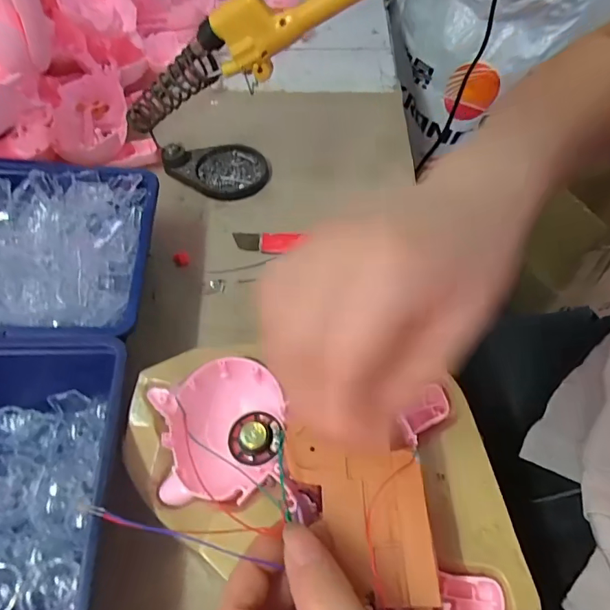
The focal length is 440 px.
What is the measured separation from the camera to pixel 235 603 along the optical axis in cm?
14.9

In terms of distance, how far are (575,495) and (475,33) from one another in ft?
2.012

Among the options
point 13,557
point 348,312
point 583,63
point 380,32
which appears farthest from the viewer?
point 380,32

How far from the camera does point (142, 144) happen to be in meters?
0.407

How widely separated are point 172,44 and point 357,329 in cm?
51.1

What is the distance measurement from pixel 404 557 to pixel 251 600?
2.51 inches

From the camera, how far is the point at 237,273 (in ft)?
1.125

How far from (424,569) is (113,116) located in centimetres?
45.3

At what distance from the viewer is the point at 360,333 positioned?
0.457 feet

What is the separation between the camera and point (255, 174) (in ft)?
1.337

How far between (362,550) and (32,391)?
224 millimetres

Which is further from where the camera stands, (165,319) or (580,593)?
(165,319)

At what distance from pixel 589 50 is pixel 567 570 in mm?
316

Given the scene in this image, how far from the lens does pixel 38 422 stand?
10.52 inches

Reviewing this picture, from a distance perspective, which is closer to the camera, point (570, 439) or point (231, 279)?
point (570, 439)

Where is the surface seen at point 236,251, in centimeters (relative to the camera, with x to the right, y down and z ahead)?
(-5.5, -4.3, 35.6)

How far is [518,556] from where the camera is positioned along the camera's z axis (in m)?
0.203

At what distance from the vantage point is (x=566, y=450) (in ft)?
0.920

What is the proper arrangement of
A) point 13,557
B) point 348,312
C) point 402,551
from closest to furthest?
point 348,312, point 402,551, point 13,557

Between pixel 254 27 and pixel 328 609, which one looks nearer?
pixel 328 609

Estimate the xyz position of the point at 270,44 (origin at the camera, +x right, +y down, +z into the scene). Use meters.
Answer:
(-0.024, -0.181, 0.307)

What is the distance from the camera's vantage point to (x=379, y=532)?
183 mm

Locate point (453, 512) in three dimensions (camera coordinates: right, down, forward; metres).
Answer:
(0.072, 0.101, 0.212)
